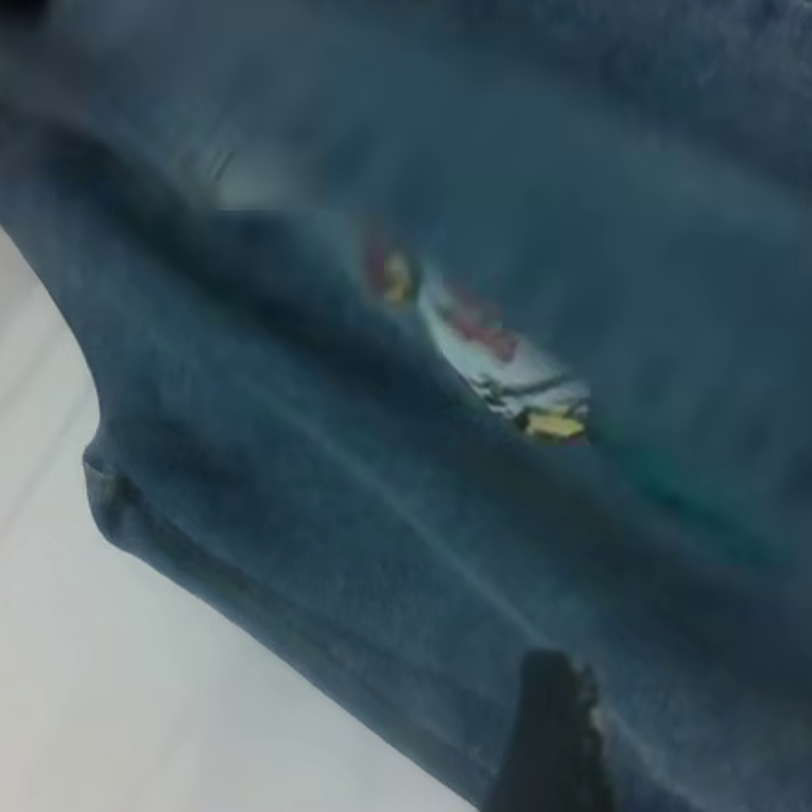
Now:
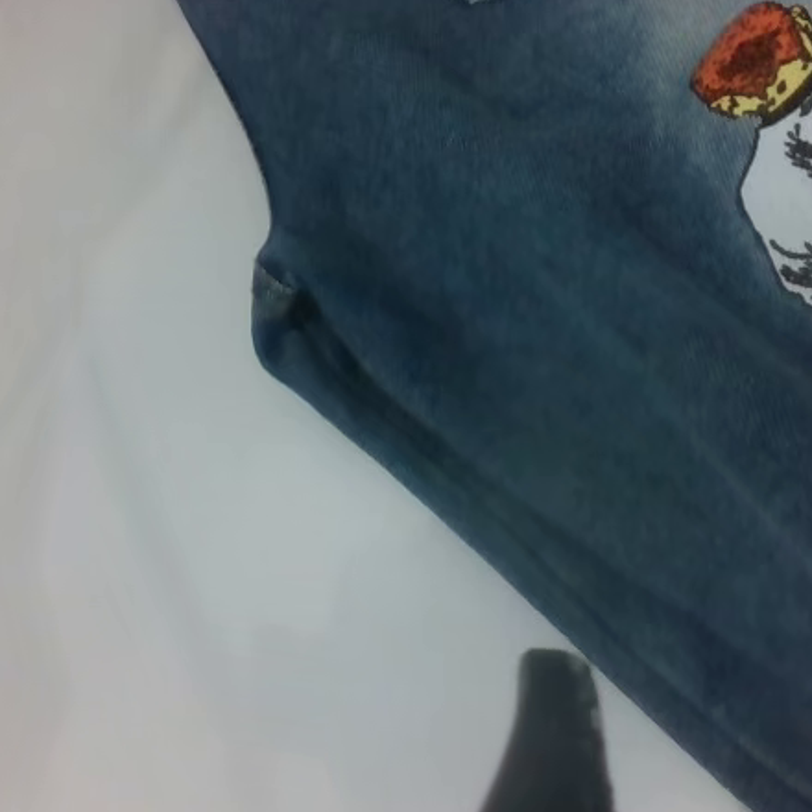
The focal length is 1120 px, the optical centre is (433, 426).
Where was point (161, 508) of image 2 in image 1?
[68, 665]
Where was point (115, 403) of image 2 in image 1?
[29, 583]
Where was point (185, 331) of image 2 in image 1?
[75, 513]
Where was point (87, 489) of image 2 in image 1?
[14, 660]
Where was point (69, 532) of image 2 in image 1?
[3, 698]
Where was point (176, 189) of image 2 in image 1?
[59, 396]
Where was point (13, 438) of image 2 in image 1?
out of view
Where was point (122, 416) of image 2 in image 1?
[35, 593]
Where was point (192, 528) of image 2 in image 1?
[92, 677]
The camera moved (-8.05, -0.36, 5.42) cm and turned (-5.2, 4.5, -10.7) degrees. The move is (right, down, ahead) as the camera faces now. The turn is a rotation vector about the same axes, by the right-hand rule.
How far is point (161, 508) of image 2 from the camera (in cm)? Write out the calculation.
Match in image 1: (68, 665)
Lens distortion: small
Without the rotation = (68, 665) rotated by (5.2, -4.5, 10.7) degrees = (-56, 486)
Disparity in x = -56 - 161 = -217 px
Pixels from centre = -56 - 433 = -489 px
Depth = (focal length * move right - pixels from centre * move ahead) / disparity = (1120 * (-8.05) - (-489) * 5.42) / (-217) = (-9016 - (-2650.38)) / (-217) = -6365.62 / (-217) = 29.3 cm
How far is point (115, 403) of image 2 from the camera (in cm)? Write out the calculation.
Match in image 1: (29, 583)
Lens distortion: small
Without the rotation = (29, 583) rotated by (5.2, -4.5, 10.7) degrees = (-84, 396)
Disparity in x = -84 - 115 = -199 px
Pixels from centre = -84 - 433 = -517 px
Depth = (focal length * move right - pixels from centre * move ahead) / disparity = (1120 * (-8.05) - (-517) * 5.42) / (-199) = (-9016 - (-2802.14)) / (-199) = -6213.86 / (-199) = 31.2 cm
